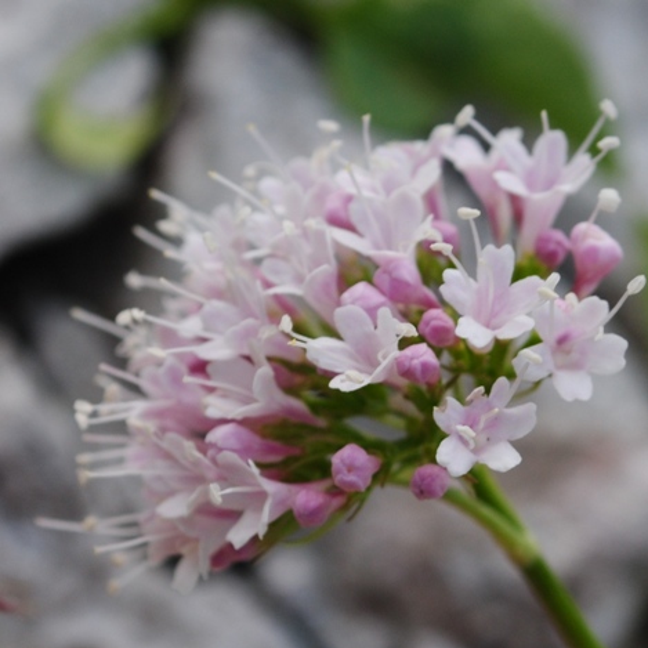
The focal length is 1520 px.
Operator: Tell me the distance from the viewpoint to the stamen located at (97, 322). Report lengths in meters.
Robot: Roughly 0.115m.
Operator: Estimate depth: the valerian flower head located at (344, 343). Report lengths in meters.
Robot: Roughly 0.095m from the viewpoint.
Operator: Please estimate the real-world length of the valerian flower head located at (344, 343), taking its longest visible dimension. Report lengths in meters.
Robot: My estimate is 0.044m.
